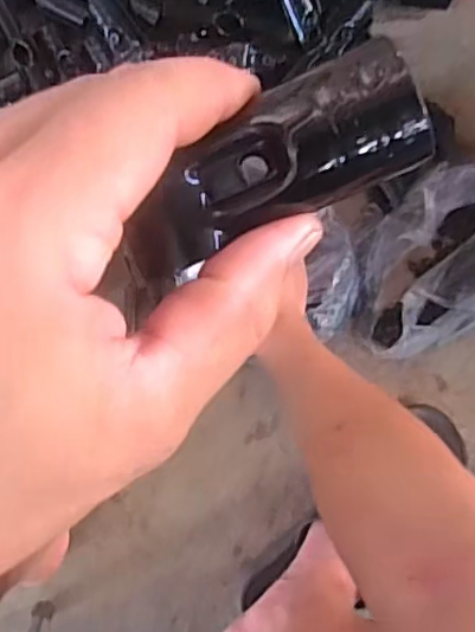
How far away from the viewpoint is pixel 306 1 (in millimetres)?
686

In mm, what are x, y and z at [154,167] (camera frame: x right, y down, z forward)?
(-17, -30, 136)

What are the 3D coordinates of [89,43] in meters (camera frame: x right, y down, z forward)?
(-0.154, -0.280, 0.677)

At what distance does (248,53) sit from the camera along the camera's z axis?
2.215ft

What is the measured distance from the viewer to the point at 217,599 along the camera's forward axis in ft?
2.350

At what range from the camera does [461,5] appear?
752 millimetres

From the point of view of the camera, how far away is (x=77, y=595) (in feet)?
2.276

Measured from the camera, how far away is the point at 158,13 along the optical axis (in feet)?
2.200

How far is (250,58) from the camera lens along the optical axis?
67.6 centimetres

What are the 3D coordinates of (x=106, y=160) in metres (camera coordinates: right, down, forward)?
(-0.025, -0.029, 0.125)

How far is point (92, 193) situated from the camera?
0.122 meters

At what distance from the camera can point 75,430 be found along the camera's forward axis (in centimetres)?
13.2
